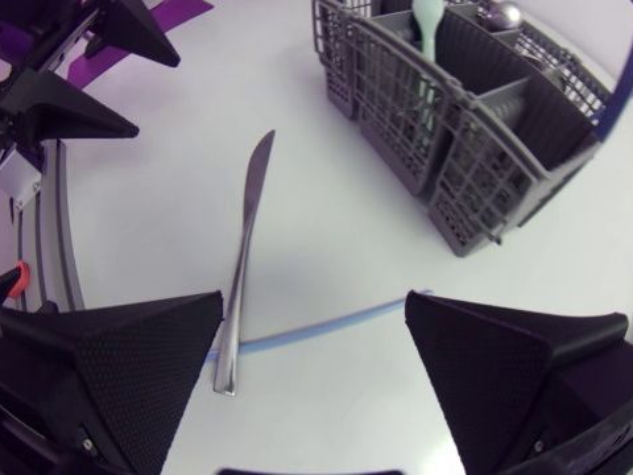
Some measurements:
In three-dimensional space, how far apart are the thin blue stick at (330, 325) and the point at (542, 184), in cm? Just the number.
15.5
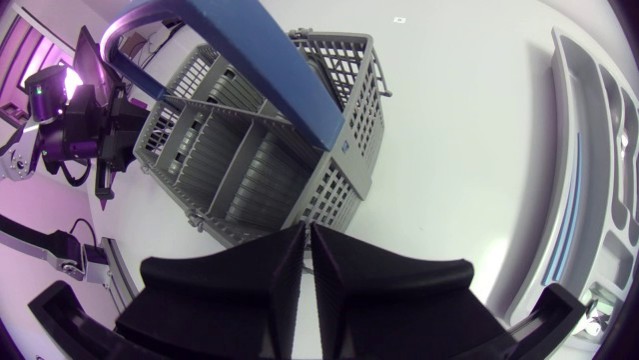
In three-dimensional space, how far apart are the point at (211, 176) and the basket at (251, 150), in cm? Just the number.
7.0
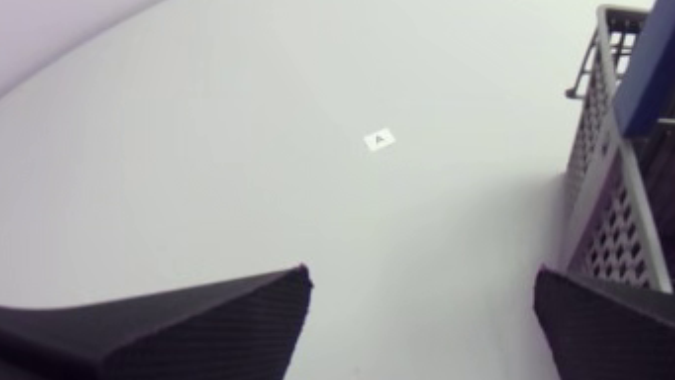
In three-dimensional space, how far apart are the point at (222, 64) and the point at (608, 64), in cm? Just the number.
33.5
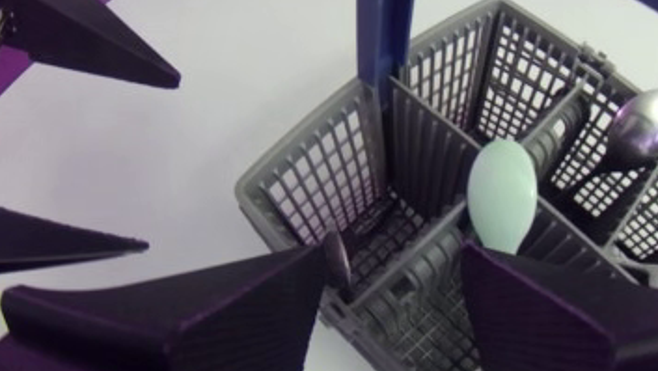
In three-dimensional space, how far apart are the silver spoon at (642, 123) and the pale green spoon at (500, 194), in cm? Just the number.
7.0
